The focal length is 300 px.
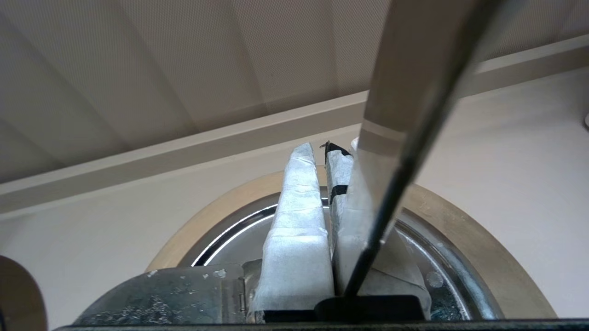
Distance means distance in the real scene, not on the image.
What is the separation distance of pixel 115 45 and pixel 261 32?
0.115 m

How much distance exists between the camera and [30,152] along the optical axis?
0.279m

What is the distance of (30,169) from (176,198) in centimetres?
15.5

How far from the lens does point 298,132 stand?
12.04 inches

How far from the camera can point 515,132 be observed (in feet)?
0.914

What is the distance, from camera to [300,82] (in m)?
0.300

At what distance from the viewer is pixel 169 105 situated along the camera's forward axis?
28.1 cm

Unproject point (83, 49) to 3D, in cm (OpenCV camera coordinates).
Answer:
(-16.5, -8.9, 22.6)

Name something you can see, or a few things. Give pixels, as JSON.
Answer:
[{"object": "ladle handle", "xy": [414, 92]}]

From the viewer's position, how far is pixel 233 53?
0.260 metres

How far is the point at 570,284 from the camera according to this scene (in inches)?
7.91

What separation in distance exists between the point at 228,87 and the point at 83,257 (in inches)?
7.95

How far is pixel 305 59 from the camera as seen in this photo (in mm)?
283

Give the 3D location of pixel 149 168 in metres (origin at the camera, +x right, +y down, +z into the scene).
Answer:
(-0.147, 0.003, 0.294)

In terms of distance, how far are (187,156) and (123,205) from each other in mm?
78
